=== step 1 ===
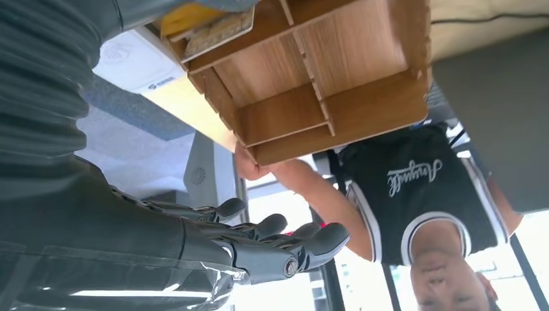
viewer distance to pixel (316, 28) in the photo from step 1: 26.5 cm
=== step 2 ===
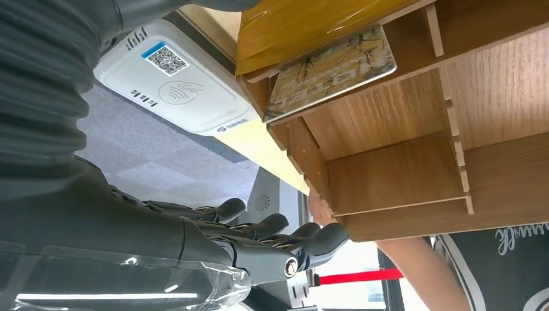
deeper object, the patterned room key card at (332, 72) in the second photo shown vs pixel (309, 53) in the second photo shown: Pixel (309, 53) in the second photo shown
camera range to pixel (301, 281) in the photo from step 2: 133.2 cm
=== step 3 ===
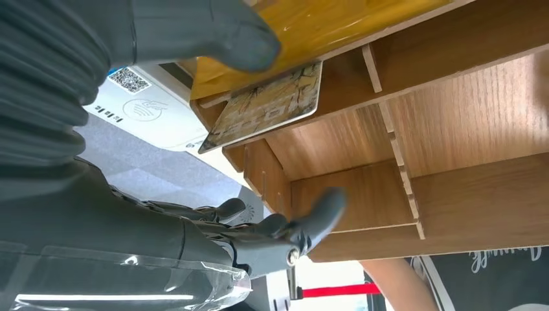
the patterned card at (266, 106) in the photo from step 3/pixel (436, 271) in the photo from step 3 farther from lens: Pixel (436, 271) in the photo from step 3
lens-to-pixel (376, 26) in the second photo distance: 12.8 cm
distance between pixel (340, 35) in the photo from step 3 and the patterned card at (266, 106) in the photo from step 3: 4.7 cm
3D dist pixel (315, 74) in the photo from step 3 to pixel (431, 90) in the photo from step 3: 10.3 cm
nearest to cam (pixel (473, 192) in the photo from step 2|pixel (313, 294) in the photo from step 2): Pixel (473, 192) in the photo from step 2
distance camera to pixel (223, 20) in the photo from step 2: 20.0 cm
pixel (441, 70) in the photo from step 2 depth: 13.6 cm
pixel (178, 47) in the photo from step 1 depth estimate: 23.7 cm
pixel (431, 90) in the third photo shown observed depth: 18.1 cm
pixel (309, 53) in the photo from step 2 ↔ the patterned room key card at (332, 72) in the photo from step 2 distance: 3.2 cm
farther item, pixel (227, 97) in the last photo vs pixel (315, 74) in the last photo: Pixel (227, 97) in the last photo
